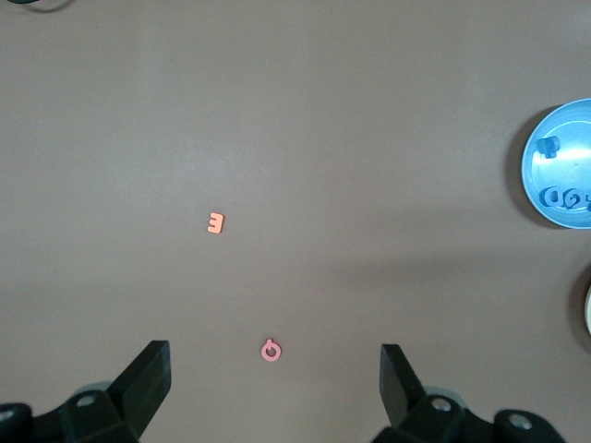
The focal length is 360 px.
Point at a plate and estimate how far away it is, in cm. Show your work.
Pixel: (557, 154)
Edges: (556, 109), (556, 223)
Span in pixels = 223 - 109 = 114 px
Real span ~ 17.7 cm
Distance from the camera = focal length * real span / span in pixels = 360 * 17.7 / 114 = 55.9 cm
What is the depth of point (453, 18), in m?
0.554
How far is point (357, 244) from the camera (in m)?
0.593
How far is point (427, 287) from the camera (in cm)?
59.6
